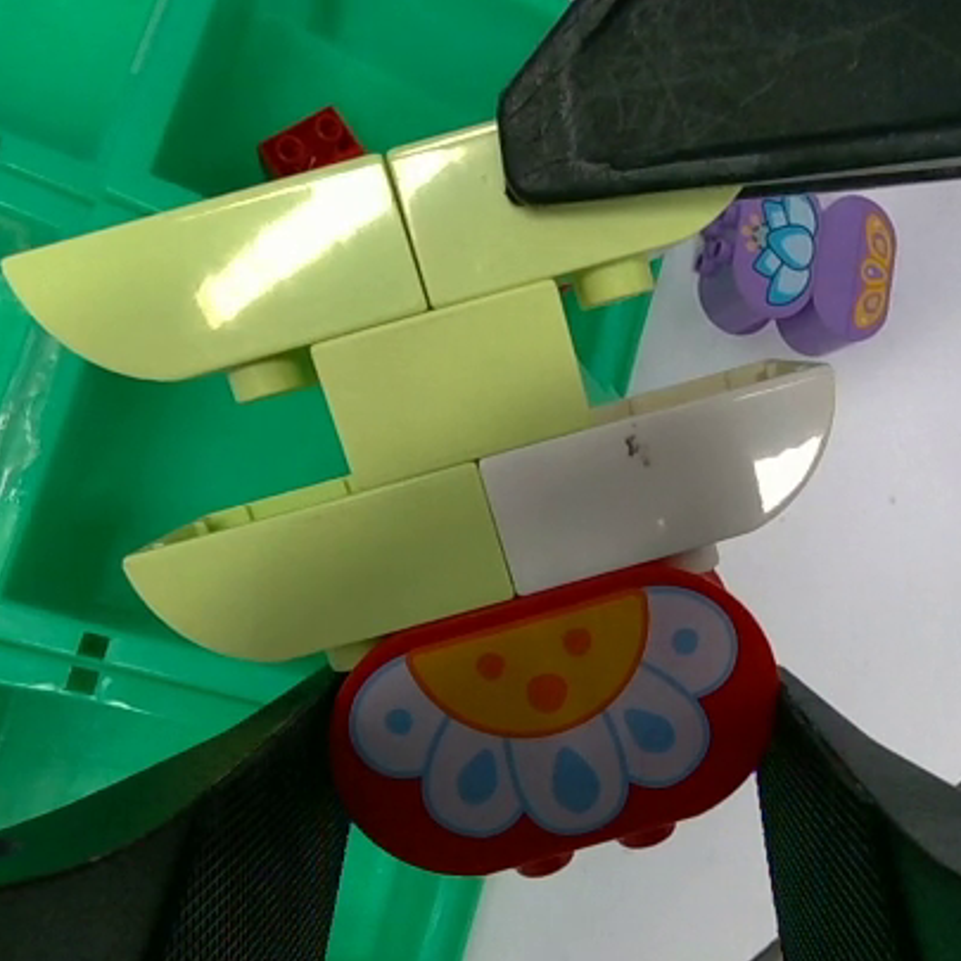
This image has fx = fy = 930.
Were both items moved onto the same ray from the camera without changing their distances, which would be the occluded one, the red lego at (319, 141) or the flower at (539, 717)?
The red lego.
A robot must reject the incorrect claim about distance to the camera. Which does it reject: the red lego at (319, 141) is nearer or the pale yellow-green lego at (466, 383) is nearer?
The red lego is nearer.
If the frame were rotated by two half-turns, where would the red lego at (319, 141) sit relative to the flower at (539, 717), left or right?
Left.
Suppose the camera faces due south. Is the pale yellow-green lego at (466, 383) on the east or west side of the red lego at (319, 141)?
West.
